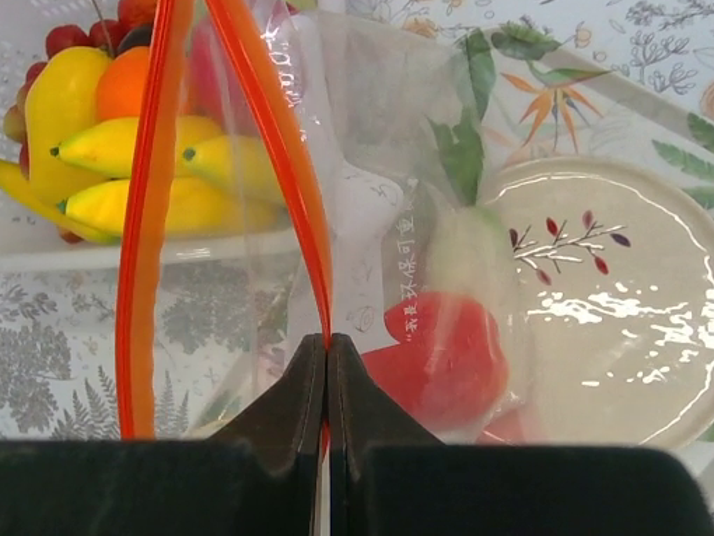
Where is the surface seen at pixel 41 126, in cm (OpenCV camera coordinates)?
(-21.4, -9.6, 36.3)

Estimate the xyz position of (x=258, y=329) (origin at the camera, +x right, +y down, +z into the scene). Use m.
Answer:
(-0.080, 0.050, 0.443)

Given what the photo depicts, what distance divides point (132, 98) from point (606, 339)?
0.33 meters

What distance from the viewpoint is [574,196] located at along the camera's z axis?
37.3 centimetres

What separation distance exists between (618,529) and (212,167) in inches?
11.09

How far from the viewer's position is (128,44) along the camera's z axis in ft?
1.29

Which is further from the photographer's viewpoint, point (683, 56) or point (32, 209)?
point (32, 209)

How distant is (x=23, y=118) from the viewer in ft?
1.42

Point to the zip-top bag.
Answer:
(361, 144)

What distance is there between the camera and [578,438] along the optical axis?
1.162ft

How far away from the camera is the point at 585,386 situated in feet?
1.17

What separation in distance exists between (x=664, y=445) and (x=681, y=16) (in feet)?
0.93

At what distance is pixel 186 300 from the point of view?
1.539 ft

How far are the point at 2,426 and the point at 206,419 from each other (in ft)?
0.78

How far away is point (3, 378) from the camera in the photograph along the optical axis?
0.52 m

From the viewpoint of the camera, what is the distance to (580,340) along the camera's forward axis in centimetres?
36.2

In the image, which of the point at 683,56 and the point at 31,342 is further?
the point at 31,342

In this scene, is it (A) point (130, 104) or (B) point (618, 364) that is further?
(B) point (618, 364)
